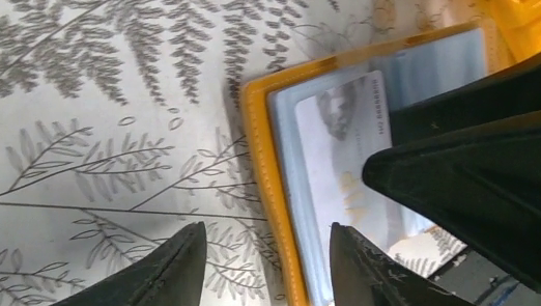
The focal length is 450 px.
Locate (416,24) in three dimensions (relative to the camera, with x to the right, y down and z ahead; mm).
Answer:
(76, -66, 233)

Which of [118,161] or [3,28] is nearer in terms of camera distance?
[3,28]

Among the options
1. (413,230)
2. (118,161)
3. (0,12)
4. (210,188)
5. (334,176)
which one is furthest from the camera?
(413,230)

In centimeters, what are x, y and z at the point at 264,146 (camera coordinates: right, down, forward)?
(-0.2, -0.2, 16.5)

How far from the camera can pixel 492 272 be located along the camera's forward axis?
32.1cm

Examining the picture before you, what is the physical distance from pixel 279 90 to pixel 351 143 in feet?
0.145

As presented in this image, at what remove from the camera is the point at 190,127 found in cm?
15.5

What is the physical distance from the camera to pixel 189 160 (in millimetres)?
155

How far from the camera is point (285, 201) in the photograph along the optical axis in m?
0.173

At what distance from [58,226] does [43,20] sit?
58 millimetres

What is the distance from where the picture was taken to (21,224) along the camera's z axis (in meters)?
0.123

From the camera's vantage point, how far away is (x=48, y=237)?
0.128 meters

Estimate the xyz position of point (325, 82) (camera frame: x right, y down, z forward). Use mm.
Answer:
(22, -27, 176)

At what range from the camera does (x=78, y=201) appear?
13.3 cm

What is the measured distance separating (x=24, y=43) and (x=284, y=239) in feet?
0.357

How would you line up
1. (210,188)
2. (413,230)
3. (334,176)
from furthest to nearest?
(413,230)
(334,176)
(210,188)

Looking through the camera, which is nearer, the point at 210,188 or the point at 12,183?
the point at 12,183

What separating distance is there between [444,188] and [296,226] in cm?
5.7

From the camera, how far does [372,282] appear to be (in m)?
0.090

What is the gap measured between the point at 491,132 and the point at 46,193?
14.1cm

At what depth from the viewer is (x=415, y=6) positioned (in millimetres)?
231

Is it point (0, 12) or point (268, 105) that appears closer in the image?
point (0, 12)

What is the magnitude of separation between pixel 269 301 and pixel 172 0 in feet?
0.401
